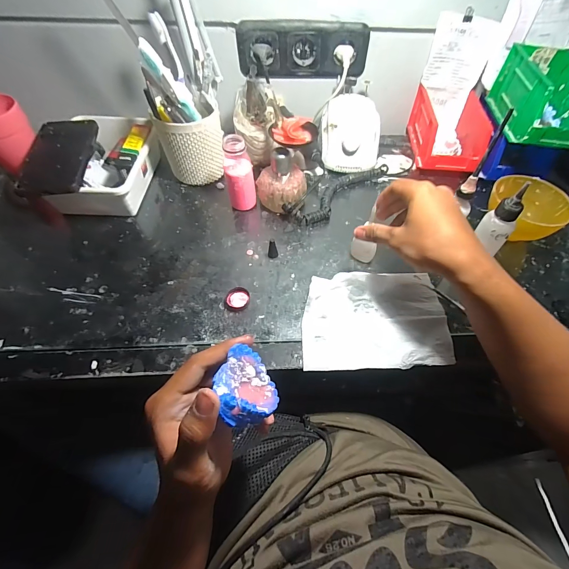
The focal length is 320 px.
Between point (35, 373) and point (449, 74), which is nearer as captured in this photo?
point (35, 373)

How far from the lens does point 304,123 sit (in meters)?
0.46

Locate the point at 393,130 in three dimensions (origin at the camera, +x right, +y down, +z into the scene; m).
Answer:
(0.233, -0.323, 0.658)

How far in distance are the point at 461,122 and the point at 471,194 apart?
0.30 meters

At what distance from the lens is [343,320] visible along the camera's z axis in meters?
0.40

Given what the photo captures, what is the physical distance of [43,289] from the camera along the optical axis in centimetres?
43.2

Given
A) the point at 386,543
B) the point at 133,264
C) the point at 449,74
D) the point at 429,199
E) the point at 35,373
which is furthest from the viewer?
the point at 449,74

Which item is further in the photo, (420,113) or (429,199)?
(420,113)

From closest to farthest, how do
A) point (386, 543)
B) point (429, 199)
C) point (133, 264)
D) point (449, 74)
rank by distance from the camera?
point (386, 543) → point (429, 199) → point (133, 264) → point (449, 74)

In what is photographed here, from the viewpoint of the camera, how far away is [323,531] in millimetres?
273

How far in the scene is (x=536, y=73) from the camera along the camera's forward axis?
1.418 feet

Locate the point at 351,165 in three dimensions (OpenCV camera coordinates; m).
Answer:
(0.119, -0.207, 0.550)

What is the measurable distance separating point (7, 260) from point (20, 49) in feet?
1.20

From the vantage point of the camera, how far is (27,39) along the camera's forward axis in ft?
1.82

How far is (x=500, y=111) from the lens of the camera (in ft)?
1.66

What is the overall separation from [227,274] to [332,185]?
236 mm

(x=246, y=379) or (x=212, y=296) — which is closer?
(x=246, y=379)

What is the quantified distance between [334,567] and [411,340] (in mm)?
239

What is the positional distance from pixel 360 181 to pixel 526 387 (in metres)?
0.40

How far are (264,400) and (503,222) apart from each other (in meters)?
0.34

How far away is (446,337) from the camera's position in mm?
380

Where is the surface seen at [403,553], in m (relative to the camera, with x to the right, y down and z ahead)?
(0.094, 0.210, 0.237)

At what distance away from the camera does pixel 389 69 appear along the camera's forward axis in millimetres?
574
